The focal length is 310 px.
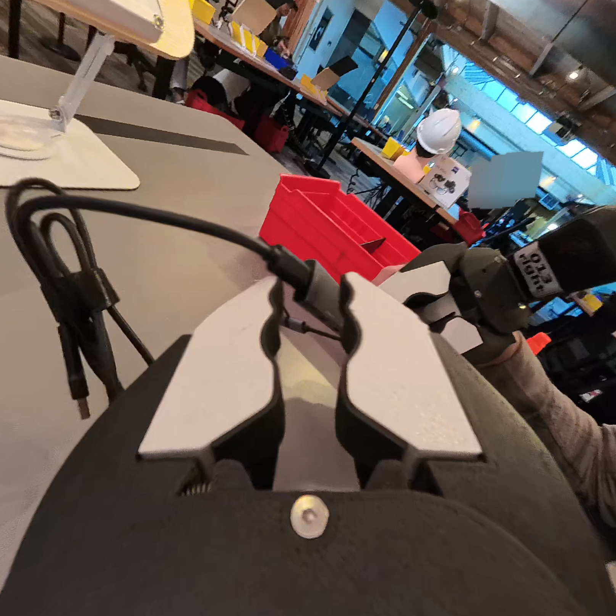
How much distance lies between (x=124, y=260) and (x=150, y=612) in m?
0.33

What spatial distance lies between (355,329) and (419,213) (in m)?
3.19

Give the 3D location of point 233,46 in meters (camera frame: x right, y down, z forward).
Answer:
(-0.510, -1.818, 2.104)

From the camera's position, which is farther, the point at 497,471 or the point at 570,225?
the point at 570,225

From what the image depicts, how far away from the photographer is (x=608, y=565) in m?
0.26

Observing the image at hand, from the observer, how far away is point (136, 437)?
0.215 feet

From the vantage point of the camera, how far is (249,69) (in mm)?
2354

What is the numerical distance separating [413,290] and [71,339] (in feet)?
0.65

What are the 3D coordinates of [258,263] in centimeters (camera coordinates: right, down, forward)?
(-6.9, -6.4, 43.8)

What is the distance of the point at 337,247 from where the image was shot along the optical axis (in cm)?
42.1

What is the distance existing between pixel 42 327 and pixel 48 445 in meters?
0.09

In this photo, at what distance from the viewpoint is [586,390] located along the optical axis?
2.02m

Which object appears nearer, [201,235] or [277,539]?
[277,539]

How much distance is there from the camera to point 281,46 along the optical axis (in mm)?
2950

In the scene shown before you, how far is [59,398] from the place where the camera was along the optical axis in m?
0.20

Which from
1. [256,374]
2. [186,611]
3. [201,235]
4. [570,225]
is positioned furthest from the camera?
[201,235]

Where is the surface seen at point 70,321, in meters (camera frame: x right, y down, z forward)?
(-0.087, 0.005, 0.114)

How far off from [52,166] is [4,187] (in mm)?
66

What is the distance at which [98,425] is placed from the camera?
68 millimetres

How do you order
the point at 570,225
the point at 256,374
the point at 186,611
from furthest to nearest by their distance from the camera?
the point at 570,225 > the point at 256,374 > the point at 186,611

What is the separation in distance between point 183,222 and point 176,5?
421 millimetres

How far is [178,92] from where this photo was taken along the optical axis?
2657 millimetres
